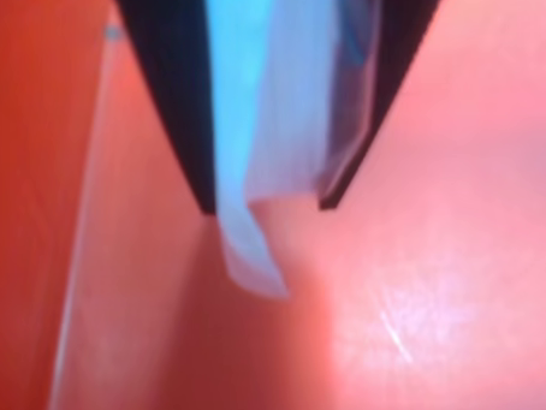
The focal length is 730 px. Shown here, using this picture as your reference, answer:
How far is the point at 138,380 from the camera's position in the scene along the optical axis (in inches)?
5.25

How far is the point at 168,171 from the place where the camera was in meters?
0.16

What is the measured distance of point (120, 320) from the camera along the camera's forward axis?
14.1 cm

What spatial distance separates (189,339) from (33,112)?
0.05 metres

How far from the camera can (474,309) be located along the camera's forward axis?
0.459ft

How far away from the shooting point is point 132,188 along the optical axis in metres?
0.16

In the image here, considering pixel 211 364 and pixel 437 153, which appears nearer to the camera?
pixel 211 364

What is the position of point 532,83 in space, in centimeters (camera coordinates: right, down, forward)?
(6.0, -2.8, 17.4)

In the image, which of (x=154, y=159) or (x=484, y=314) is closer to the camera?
(x=484, y=314)

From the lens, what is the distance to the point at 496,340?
0.14 meters

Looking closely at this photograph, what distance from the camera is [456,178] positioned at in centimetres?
15.8

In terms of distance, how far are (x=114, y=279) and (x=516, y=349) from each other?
7.8cm

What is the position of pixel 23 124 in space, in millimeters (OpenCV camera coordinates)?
(-45, -15, 133)

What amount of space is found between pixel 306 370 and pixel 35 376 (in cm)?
4.8

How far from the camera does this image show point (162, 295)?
0.472ft

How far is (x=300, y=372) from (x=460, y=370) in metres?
0.03

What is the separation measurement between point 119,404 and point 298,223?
5.1 cm

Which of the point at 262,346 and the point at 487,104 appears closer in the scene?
the point at 262,346

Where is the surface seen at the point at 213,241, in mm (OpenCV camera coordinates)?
(-12, 7, 151)

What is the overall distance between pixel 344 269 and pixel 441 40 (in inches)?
2.80

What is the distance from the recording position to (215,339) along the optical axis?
5.42 inches
